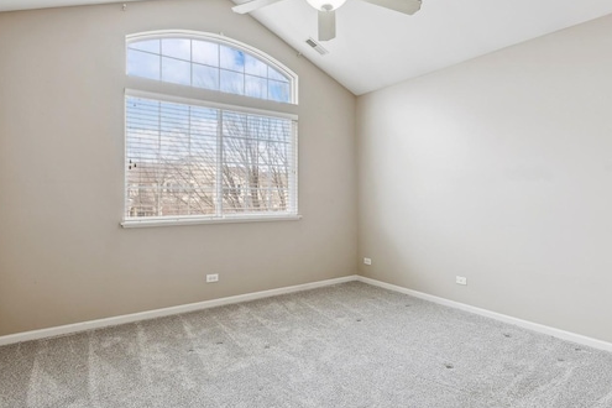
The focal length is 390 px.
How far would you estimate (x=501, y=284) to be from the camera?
380 cm

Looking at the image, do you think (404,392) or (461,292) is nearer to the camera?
(404,392)

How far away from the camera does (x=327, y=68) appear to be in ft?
17.0

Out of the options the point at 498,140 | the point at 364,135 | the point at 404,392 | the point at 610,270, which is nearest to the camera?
the point at 404,392

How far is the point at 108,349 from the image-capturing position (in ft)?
11.0

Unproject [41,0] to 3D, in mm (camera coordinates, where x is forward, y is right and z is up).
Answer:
(3433, -2216, 1719)

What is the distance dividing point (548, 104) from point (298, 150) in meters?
2.88

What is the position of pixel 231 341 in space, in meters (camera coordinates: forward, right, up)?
(3.46, -0.63, -1.18)

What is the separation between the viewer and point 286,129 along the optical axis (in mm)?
5053

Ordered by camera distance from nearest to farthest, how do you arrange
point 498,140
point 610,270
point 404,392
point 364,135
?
1. point 404,392
2. point 610,270
3. point 498,140
4. point 364,135

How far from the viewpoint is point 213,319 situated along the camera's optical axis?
406cm

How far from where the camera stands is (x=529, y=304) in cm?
357

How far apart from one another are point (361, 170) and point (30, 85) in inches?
148

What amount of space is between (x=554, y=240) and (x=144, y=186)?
402 cm

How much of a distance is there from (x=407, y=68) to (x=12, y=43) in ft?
12.6

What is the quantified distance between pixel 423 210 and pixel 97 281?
3527 millimetres

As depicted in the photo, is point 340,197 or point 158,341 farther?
point 340,197

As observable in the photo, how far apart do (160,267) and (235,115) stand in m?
1.90

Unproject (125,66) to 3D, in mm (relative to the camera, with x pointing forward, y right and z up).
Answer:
(3997, -1779, 1375)

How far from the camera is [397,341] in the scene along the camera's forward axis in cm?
336

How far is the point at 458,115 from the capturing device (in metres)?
4.15

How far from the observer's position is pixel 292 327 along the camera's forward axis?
12.4 ft

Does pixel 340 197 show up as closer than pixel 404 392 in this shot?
No
